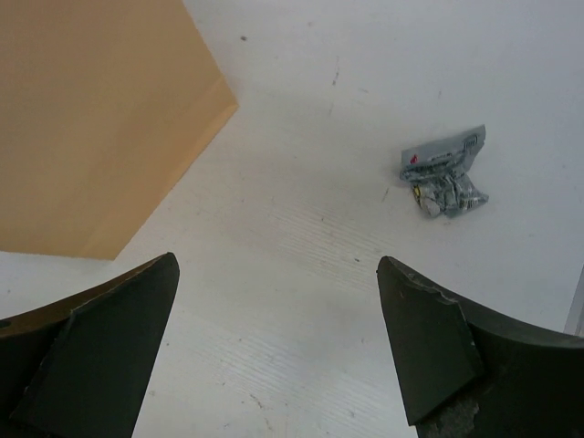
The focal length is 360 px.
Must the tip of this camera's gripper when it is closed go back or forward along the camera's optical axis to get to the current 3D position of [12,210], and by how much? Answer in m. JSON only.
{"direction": "forward", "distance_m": 0.074}

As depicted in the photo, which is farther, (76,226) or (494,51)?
(494,51)

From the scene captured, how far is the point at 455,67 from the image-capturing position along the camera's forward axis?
36.4 cm

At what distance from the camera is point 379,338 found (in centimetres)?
33.1

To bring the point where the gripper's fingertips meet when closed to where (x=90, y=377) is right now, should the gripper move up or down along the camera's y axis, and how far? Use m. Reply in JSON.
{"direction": "down", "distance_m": 0.021}

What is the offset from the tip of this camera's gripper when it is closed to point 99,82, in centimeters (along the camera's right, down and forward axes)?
(-11.2, -10.4, 6.8)

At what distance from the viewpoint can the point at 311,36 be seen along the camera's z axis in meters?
0.384

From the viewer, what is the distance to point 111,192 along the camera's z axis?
0.293 m

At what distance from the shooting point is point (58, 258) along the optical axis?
37.2 cm

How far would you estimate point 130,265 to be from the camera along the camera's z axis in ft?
1.193

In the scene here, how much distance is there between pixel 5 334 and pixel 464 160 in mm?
351

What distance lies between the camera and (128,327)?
105mm

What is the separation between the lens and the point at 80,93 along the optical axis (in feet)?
0.693

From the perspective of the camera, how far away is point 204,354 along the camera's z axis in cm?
34.3

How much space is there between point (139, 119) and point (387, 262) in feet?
0.713

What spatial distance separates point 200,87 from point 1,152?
6.17 inches

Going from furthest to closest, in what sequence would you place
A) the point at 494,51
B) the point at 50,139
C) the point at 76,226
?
1. the point at 494,51
2. the point at 76,226
3. the point at 50,139

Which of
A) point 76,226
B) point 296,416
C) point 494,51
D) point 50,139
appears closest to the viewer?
point 50,139

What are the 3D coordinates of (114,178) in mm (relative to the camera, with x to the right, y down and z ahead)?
(-143, -37, 285)

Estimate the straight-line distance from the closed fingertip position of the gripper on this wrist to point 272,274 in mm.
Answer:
203

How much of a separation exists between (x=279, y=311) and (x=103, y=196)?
18.5 cm

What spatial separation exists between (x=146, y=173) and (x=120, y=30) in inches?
5.20

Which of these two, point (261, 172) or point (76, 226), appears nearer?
point (76, 226)

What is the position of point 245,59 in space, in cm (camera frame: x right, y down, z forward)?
(-5.1, -17.9, 38.6)

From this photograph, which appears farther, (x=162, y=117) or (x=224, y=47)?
(x=224, y=47)

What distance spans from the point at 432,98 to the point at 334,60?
0.109 meters

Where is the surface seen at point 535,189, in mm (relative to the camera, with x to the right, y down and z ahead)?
(233, -33, 339)
